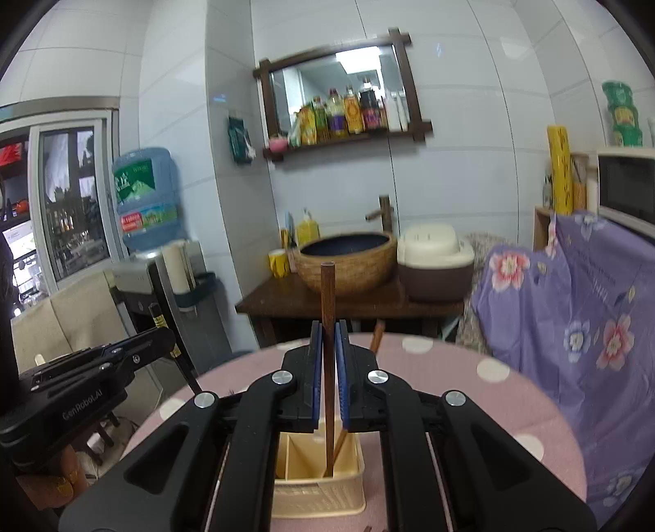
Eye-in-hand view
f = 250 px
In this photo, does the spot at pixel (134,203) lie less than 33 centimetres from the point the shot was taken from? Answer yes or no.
no

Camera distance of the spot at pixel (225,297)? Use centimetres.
98.5 centimetres

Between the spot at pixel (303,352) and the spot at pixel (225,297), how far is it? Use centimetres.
98.5 centimetres

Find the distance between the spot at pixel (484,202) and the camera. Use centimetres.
94.2 centimetres

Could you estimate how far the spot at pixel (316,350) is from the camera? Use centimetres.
9.8 centimetres

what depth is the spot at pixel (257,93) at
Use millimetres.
1031 millimetres

